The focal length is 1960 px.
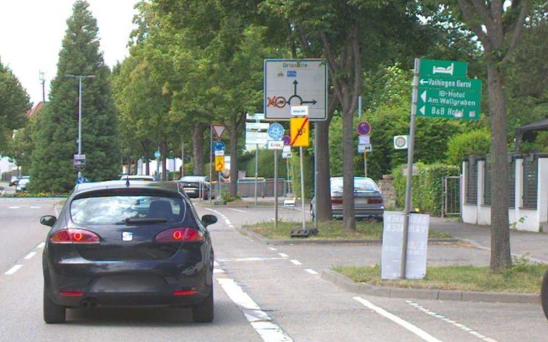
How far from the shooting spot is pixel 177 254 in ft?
61.8

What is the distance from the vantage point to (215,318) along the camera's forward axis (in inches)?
756

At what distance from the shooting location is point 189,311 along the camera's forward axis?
1918 centimetres

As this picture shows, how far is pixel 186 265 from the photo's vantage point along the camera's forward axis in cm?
1886

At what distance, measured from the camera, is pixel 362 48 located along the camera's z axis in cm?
4625

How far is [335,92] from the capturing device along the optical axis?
48.5m

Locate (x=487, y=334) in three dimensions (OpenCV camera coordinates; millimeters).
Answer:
(2015, 1538, 18669)

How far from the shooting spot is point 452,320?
20.5 meters

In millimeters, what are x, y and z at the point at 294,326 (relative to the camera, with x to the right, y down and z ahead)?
(201, 1545, 19587)

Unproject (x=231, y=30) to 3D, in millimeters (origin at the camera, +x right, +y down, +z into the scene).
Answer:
(-1120, -3704, 51856)

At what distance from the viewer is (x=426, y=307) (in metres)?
22.4

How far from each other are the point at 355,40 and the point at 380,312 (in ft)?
75.8

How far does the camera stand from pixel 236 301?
23319 millimetres
